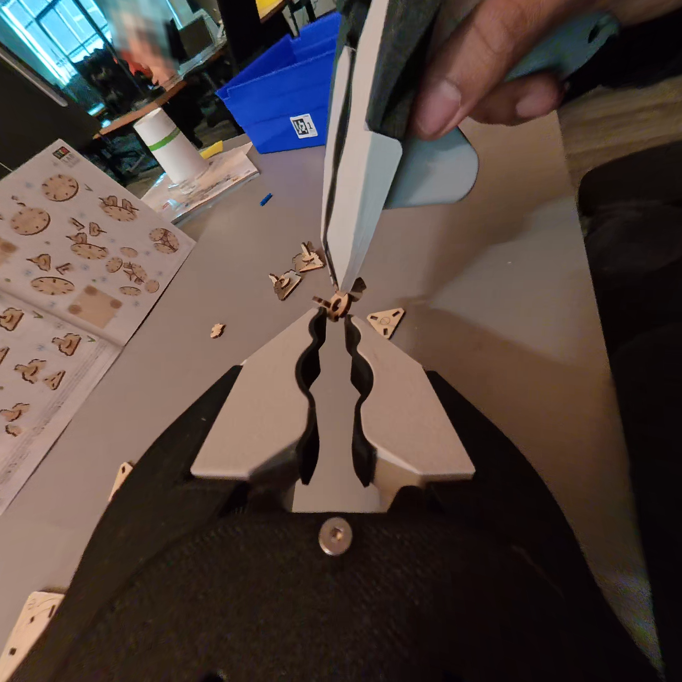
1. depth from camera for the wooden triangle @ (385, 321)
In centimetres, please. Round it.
22 centimetres
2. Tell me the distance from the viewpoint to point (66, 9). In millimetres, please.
4252 millimetres
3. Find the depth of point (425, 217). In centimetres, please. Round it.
27 centimetres
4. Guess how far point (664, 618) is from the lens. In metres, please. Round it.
0.10 metres
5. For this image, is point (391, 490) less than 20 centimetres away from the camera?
Yep
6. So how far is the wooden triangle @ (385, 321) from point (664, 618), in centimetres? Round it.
18 centimetres
